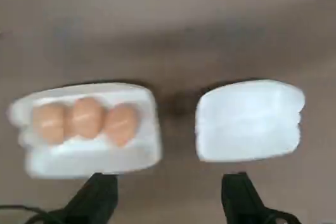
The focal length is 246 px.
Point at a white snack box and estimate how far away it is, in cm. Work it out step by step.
Location: (248, 119)
Opposite edges: (195, 123), (300, 117)
Span in the image = √((300 − 195)² + (123 − 117)²) = 105 px
True span ≈ 14.6 cm
Distance from the camera = focal length × true span / span in the image = 246 × 14.6 / 105 = 34.2 cm
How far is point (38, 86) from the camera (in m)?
0.316
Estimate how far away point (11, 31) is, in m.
0.291
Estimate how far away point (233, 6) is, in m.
0.309
